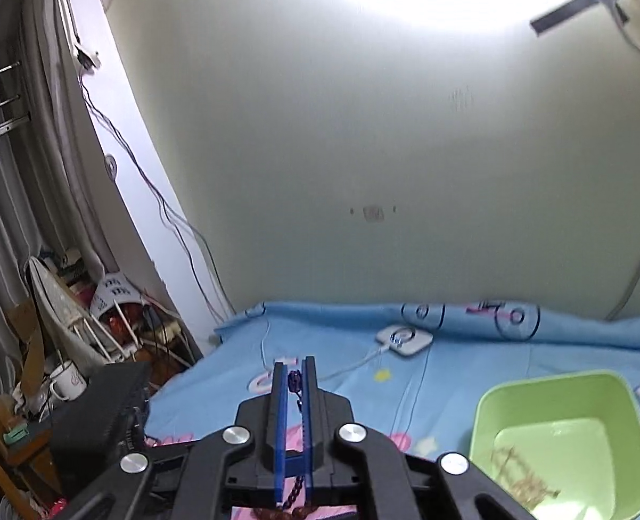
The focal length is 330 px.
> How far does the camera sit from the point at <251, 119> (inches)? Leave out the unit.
21.8
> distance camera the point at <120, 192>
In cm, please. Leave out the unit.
72.1
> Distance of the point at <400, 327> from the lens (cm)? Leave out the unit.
53.5
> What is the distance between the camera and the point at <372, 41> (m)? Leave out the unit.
0.367
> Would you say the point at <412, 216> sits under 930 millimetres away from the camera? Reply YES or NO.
YES
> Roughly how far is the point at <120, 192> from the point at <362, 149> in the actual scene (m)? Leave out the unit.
0.630
